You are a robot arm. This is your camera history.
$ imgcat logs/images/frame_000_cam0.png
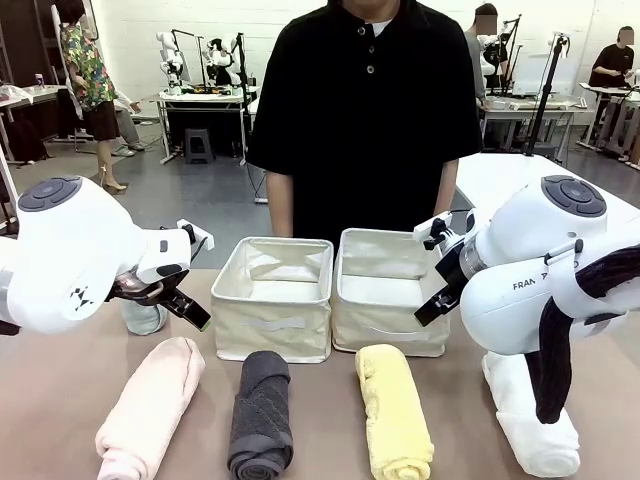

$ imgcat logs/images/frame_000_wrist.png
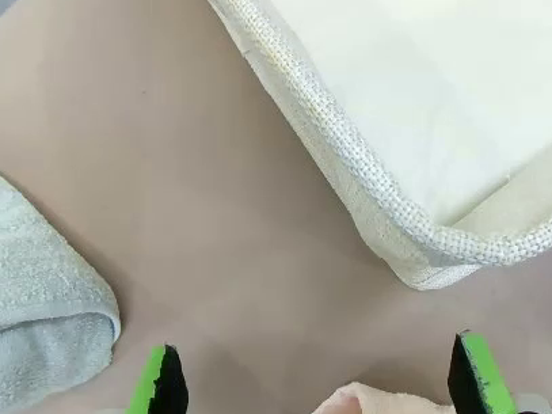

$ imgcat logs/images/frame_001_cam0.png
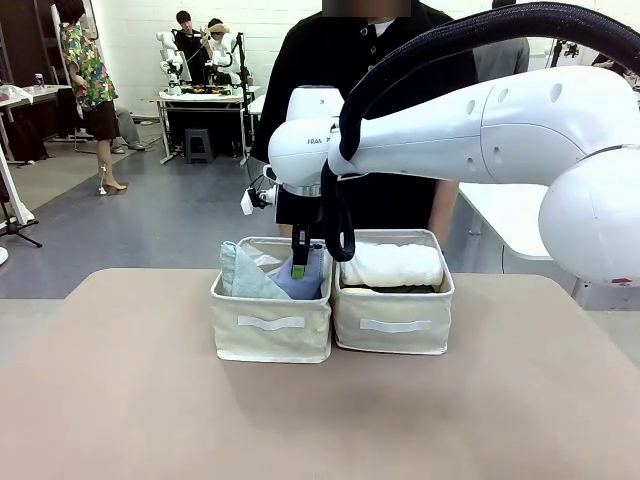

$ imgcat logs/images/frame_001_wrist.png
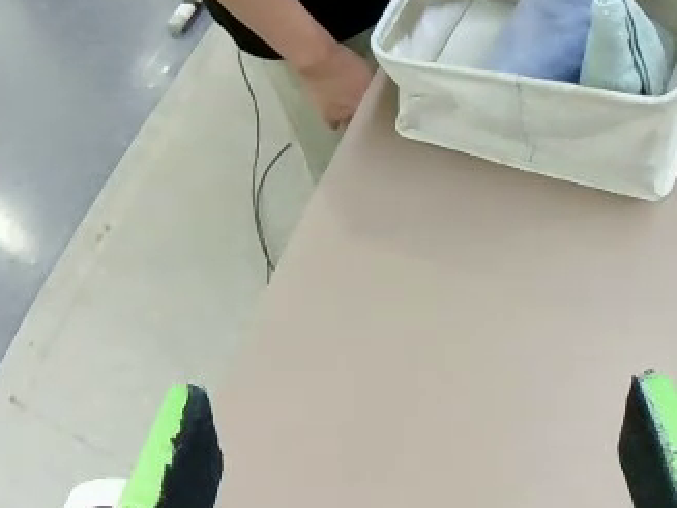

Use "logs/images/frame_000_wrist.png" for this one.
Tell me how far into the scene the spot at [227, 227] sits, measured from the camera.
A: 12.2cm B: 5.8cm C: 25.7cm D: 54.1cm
C: 25.7cm

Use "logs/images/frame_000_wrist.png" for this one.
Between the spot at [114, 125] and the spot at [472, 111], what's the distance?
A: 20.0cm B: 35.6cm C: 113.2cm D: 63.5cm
A: 20.0cm

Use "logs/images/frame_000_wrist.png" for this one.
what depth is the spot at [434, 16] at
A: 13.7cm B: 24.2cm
B: 24.2cm

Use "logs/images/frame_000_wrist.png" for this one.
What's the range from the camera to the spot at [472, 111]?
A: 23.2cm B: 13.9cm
A: 23.2cm

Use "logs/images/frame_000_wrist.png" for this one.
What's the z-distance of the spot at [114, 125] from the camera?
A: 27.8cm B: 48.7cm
A: 27.8cm

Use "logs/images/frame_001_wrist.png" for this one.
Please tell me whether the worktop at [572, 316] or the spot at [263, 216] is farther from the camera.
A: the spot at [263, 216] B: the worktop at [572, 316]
A: the spot at [263, 216]

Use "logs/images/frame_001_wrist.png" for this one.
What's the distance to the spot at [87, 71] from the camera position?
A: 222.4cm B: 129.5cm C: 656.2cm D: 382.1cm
A: 222.4cm

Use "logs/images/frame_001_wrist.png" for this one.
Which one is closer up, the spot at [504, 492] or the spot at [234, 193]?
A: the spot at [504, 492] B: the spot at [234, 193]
A: the spot at [504, 492]

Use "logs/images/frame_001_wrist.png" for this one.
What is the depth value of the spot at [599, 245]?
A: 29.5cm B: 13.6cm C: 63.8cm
C: 63.8cm

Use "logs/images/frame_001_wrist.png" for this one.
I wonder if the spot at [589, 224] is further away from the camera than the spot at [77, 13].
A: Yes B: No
B: No

